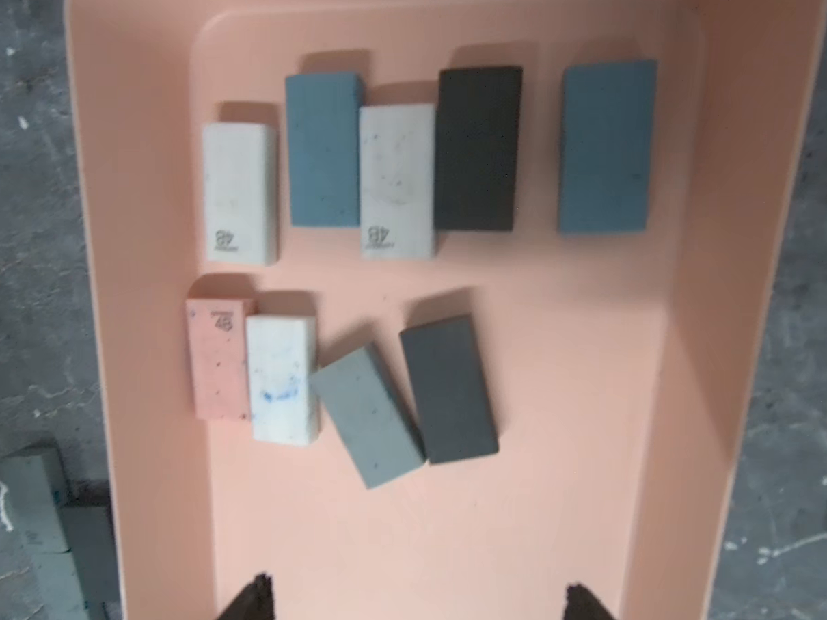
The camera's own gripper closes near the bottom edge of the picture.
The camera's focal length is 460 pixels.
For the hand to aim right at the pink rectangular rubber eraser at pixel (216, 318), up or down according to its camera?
Up
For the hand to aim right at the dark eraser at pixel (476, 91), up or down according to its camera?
Up
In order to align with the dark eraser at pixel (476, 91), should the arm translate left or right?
Right
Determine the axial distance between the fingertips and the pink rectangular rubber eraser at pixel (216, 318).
0.093 m
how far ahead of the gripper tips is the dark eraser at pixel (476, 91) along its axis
0.093 m
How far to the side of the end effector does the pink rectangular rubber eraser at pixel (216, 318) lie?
0.078 m left
